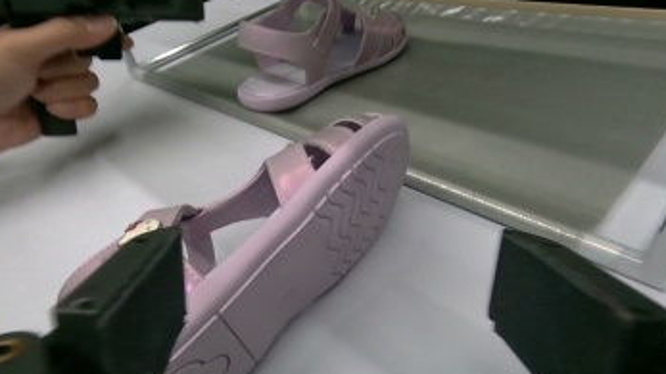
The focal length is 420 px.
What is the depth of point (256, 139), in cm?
31.5
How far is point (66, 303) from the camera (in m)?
0.065
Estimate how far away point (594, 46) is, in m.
0.319
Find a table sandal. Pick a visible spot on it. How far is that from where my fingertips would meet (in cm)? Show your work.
Where the fingertips would meet: pixel (330, 242), depth ~ 11.2 cm
Table sandal: pixel (321, 190), depth ~ 14.9 cm
Forward = object depth - fingertip depth = 14.9 - 11.2 = 3.7 cm
Right of the fingertips ~ 0.0 cm
Down from the fingertips ~ -1.6 cm
Straight-line distance = sqrt(forward**2 + right**2 + down**2) = sqrt(3.7**2 + 0.0**2 + (-1.6)**2) = 4.0 cm
